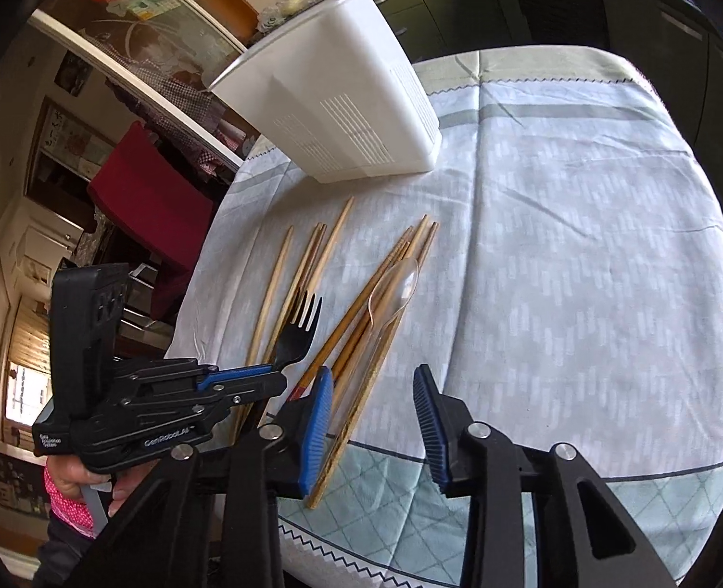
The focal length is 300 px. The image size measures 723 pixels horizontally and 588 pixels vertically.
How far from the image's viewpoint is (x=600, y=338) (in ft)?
0.41

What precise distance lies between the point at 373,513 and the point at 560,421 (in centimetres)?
12.8

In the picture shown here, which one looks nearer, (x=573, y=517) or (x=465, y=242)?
(x=573, y=517)

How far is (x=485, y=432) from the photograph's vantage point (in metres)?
0.07

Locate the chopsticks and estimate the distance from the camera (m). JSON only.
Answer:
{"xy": [358, 349], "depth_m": 0.200}

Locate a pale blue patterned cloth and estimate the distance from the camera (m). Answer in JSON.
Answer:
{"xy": [586, 255], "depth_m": 0.144}

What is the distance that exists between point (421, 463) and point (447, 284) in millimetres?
114

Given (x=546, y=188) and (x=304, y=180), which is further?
(x=304, y=180)

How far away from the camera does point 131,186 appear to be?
2.442 feet

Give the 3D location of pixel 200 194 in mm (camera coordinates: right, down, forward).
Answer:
(-735, -458, 1162)

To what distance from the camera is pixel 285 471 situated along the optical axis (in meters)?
0.07

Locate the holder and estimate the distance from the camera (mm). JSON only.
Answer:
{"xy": [341, 98], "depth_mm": 172}

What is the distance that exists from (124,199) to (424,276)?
102.2 centimetres

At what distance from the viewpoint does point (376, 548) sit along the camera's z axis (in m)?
0.14

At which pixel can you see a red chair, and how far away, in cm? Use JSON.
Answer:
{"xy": [148, 192], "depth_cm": 83.7}

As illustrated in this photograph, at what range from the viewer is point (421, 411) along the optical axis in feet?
0.34

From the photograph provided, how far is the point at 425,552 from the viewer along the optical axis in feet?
0.41

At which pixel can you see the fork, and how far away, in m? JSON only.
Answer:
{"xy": [298, 334], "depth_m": 0.213}

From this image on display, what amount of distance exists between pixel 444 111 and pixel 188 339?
1.327ft

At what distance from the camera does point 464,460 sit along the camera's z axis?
6.8 cm

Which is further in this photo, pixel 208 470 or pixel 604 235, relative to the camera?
pixel 604 235

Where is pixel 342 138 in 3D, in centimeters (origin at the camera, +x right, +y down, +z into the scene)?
(-1.6, -12.5, 21.6)
